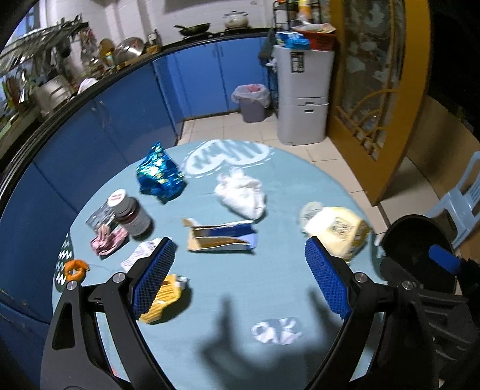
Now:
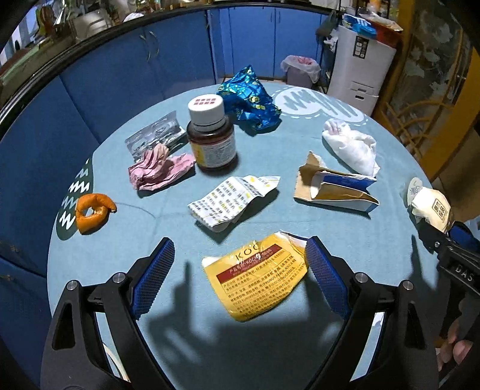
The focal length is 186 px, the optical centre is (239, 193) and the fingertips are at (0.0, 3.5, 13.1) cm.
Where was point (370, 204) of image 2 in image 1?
[243, 245]
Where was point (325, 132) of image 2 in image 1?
[217, 186]
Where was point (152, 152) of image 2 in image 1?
[100, 230]
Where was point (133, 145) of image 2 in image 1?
[92, 223]
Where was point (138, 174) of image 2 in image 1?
[96, 245]
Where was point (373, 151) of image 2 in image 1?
[260, 191]
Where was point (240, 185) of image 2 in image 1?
[146, 248]
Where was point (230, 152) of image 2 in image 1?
[143, 224]
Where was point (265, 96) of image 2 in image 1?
[168, 169]
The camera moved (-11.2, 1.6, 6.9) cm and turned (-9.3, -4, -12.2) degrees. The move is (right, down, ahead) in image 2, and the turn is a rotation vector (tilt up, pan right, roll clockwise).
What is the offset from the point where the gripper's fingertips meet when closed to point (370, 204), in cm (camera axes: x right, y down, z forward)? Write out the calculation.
Same point in image 1: (243, 245)
Lens distortion: too large to triangulate
Depth: about 14.0 cm
Right of the camera: about 12.1 cm
Down from the camera: about 1.1 cm
Offset = (right, down, depth) - fingertips = (12.1, 1.1, 14.0) - (0.0, 3.5, 13.1) = (12.1, -2.4, 0.9) cm
Between the fingers? no
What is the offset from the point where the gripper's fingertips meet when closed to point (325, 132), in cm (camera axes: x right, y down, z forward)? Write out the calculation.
Same point in image 1: (217, 186)
Lens distortion: too large to triangulate
Depth: about 20.3 cm
Right of the camera: about 10.5 cm
Down from the camera: about -7.5 cm
Offset = (right, down, depth) - fingertips = (10.5, -7.5, 20.3) - (0.0, 3.5, 13.1) = (10.5, -11.0, 7.2) cm
Between the fingers? no
